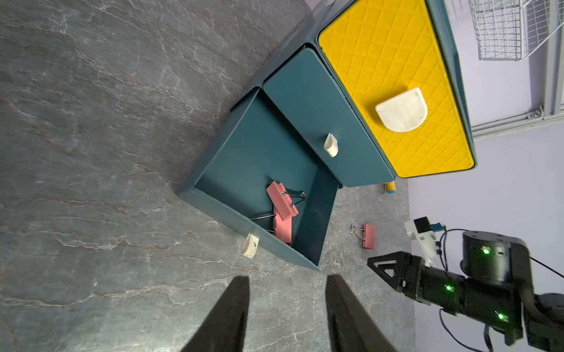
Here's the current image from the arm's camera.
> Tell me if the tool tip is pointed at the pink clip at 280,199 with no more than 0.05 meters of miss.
no
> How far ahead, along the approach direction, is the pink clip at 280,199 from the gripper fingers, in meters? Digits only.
0.172
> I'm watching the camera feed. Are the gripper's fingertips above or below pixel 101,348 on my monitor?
above
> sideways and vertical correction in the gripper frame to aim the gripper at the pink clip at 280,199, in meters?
left 0.005 and down 0.070
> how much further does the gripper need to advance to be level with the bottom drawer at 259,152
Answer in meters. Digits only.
0.212
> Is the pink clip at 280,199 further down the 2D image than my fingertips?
no
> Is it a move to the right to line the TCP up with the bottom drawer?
no
